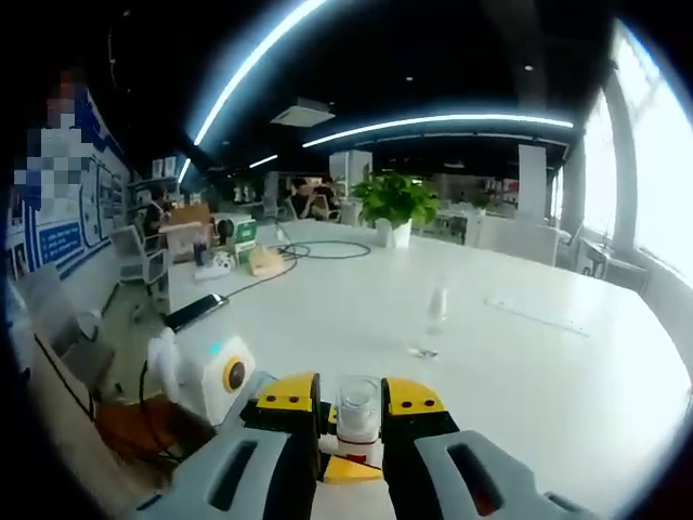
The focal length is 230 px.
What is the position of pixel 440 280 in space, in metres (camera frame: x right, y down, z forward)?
(0.237, 0.035, 0.634)

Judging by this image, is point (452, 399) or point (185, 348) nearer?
point (185, 348)

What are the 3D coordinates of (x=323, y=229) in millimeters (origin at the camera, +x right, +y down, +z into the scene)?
(-229, -256, 1493)

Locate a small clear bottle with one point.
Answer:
[434, 320]

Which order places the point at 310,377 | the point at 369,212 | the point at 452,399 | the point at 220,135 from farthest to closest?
the point at 220,135 > the point at 369,212 > the point at 452,399 > the point at 310,377

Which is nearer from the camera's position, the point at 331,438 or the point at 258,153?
the point at 331,438

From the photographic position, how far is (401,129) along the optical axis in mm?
3966

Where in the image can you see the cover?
[356, 401]

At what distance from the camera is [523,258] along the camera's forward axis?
2.967ft

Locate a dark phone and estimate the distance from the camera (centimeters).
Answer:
(195, 311), 40.1 centimeters

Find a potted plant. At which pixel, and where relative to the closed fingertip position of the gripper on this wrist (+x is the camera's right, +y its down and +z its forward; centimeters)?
(395, 200), offset (13.1, -30.6, 70.1)

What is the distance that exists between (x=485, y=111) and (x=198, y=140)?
5.205 meters

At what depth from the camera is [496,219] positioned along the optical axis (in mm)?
1040

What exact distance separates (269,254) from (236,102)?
3469mm

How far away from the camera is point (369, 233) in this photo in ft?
4.401

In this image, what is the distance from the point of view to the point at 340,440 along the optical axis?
12.6cm

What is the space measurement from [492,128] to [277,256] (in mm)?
4539

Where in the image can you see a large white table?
(520, 367)

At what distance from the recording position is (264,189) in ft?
15.786

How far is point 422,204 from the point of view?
84.6cm

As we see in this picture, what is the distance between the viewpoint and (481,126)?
3215 millimetres

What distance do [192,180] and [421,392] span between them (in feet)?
19.350
